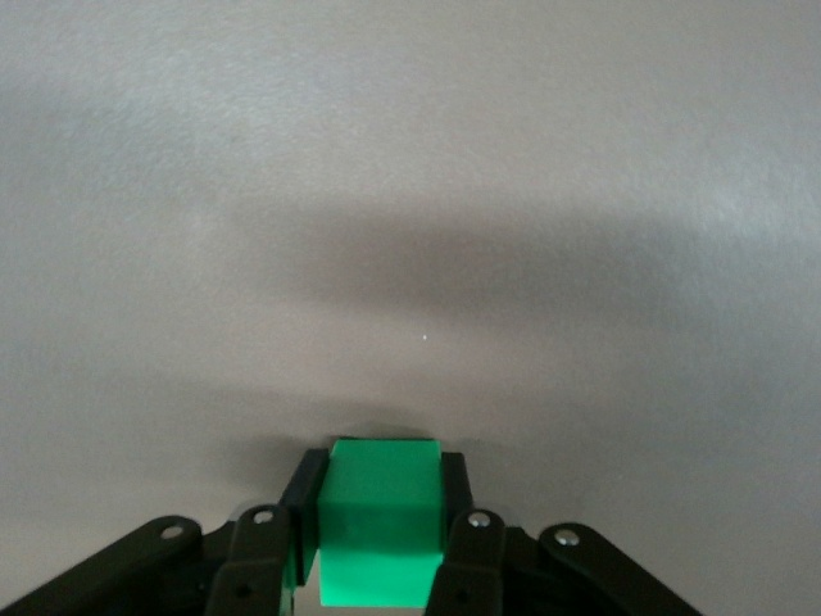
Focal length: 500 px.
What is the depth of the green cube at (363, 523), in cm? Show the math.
Physical size ~ 3.1 cm
Endpoints: (320, 523), (443, 523)
Size in the image = 443 - 320 = 123 px
Distance = focal length * physical size / size in the image = 500 * 3.1 / 123 = 12.6 cm
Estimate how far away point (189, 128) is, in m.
0.142
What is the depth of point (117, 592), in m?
0.091
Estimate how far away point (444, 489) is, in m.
0.137
